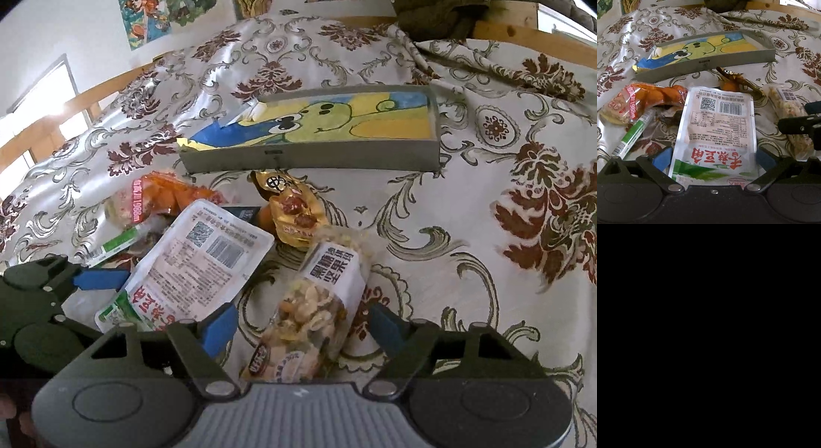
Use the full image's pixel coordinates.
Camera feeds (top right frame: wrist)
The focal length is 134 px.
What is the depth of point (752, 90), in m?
0.220
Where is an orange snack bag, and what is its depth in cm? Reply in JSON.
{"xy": [641, 102], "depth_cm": 19.3}
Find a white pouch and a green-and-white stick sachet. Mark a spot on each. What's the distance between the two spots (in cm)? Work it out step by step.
White pouch: pixel (718, 129), depth ≈ 16.4 cm
Green-and-white stick sachet: pixel (632, 134), depth ≈ 15.7 cm
Offset across the image ≈ 11.7 cm
Depth offset = 16.4 - 15.7 = 0.7 cm
Distance = √(offset across the image² + depth offset²) = √(11.7² + 0.7²) = 11.7 cm
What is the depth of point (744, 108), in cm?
18.8
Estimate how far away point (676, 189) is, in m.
0.056
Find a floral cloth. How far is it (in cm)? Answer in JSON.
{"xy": [802, 52], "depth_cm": 29.0}
